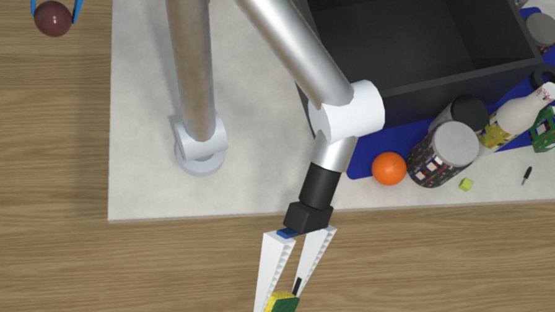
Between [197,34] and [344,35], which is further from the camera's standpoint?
[344,35]

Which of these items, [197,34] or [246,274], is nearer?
[197,34]

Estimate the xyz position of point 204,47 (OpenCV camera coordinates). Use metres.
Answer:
(-0.094, -0.141, 0.702)

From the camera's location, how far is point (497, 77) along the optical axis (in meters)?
0.971

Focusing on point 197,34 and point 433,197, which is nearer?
point 197,34

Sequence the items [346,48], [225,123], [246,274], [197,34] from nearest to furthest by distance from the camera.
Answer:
[197,34]
[225,123]
[346,48]
[246,274]

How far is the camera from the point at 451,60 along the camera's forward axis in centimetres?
114.1

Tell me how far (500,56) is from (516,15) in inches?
3.51

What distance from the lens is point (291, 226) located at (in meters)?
0.680

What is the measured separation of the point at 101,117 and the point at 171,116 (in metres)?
0.755

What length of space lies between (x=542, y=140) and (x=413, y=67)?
292 millimetres

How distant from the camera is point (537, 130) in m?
1.080

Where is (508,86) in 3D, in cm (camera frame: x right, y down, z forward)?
(44.5, -13.4, 104.0)

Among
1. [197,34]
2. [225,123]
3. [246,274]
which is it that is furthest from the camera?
[246,274]

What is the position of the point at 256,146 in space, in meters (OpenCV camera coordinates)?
(-0.040, -0.018, 1.018)

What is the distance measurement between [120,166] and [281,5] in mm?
516

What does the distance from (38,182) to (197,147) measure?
0.914 meters

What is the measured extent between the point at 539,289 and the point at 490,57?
3.106 feet

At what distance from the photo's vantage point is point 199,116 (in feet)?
2.690

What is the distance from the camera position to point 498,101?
1127 millimetres

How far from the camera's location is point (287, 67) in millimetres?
625

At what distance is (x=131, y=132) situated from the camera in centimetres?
99.3

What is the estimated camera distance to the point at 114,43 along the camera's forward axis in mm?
1051
